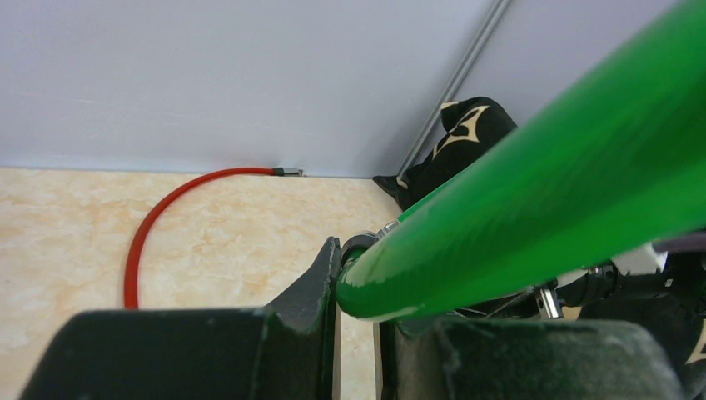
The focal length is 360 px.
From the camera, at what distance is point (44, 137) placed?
47.1 cm

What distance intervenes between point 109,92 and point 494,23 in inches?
31.54

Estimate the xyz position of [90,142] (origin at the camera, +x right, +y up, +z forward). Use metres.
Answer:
(-0.385, 0.082, 0.510)

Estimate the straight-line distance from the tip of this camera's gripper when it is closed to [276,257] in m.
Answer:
0.406

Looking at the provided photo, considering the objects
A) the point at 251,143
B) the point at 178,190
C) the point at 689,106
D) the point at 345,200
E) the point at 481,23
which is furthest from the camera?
the point at 481,23

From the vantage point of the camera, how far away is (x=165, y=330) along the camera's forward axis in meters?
0.034

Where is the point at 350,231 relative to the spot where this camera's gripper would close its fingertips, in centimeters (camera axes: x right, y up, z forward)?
(-1.7, -4.0, 53.5)

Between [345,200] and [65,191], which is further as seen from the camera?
[345,200]

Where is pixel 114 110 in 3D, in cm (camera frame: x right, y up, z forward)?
(-34.7, 12.7, 50.5)

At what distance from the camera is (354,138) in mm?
850

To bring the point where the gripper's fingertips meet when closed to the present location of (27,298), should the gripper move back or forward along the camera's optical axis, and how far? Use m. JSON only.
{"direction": "forward", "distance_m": 0.180}

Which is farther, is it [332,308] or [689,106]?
[332,308]

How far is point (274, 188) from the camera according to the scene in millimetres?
682

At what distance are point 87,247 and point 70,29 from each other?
0.260 meters

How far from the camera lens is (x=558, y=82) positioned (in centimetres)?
77.3

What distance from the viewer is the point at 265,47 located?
583 millimetres

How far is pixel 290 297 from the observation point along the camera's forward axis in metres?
0.087

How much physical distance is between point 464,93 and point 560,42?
0.771 ft

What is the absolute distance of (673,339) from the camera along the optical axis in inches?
19.66

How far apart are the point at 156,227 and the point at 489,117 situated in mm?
649

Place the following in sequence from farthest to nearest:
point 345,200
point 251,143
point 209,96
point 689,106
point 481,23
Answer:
point 481,23, point 345,200, point 251,143, point 209,96, point 689,106

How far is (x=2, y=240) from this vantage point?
0.363 meters

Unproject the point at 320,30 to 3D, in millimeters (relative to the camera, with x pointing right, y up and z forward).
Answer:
(-67, 293, 620)

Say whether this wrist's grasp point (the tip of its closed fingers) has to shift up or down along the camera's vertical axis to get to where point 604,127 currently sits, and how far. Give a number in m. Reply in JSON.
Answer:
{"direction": "up", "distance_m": 0.028}

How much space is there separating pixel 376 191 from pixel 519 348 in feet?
2.808

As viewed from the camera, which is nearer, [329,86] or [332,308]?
[332,308]

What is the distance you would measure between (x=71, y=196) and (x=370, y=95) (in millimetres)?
568
